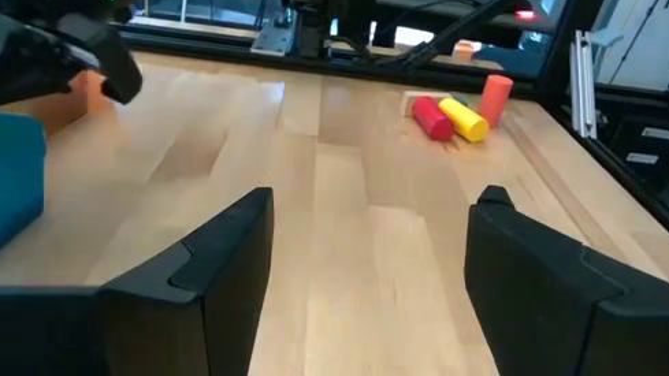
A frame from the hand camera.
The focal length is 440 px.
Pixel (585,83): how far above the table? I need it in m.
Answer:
0.053 m
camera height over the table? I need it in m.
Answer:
0.228 m
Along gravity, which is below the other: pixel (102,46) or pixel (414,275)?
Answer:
Pixel (414,275)
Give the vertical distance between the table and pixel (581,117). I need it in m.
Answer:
0.017 m
